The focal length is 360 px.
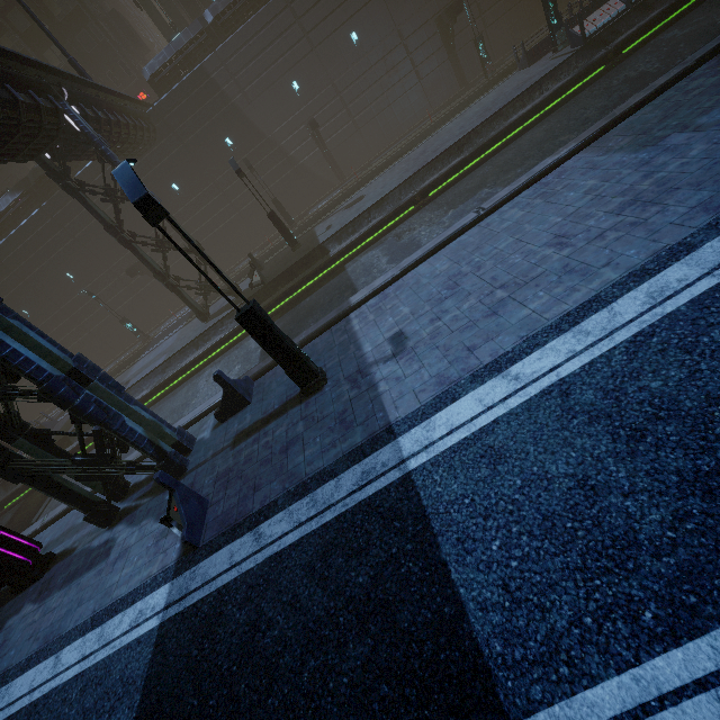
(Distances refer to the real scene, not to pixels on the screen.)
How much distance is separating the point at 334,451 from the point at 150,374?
1855 cm

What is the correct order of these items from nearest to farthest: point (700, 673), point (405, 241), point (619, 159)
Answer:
point (700, 673), point (619, 159), point (405, 241)

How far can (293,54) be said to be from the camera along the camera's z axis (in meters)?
26.4

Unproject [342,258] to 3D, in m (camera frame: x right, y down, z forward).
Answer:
(-0.87, -5.08, 17.95)

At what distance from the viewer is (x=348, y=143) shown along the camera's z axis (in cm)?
2994

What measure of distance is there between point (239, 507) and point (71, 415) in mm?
4463

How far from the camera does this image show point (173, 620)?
5969mm

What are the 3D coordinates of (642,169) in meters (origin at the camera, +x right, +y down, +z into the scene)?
(5.78, -3.90, 7.36)

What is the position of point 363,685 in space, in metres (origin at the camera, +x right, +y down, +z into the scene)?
(0.04, 3.41, 3.77)

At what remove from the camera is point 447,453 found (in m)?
5.20

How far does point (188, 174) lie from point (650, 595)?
115 ft

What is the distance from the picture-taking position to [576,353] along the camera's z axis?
515 cm

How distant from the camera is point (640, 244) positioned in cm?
593

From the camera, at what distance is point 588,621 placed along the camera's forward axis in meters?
3.14

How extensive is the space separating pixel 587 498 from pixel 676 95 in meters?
10.6

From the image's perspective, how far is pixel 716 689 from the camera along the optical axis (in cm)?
254

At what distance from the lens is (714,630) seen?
2719 mm

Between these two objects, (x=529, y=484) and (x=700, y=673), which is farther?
(x=529, y=484)

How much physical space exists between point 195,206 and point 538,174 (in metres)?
28.0

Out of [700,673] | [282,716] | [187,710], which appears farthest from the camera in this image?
[187,710]

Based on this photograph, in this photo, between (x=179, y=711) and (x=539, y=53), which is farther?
(x=539, y=53)

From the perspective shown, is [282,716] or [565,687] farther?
[282,716]

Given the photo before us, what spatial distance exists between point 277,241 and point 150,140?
433 inches
